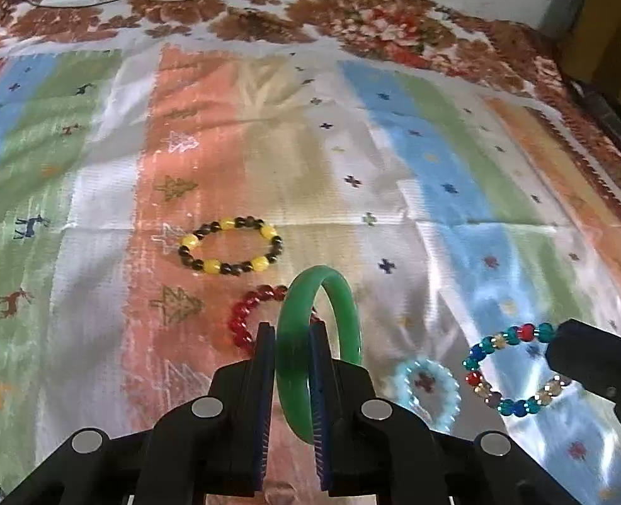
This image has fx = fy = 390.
> In this picture, how far from the camera is pixel (101, 15), in inches?
23.4
> Where along the depth axis is pixel (178, 268), counting from the camera, in inches?
12.3
> Pixel (319, 259) is how far from the camera, in inches?
13.9
> How far away from the viewer does pixel (599, 379) sit, in inches?
4.9
> At what distance from the camera does pixel (92, 157) appear, in inches?
14.4
> closest to cam between pixel (432, 16) and pixel (484, 191)?
pixel (484, 191)
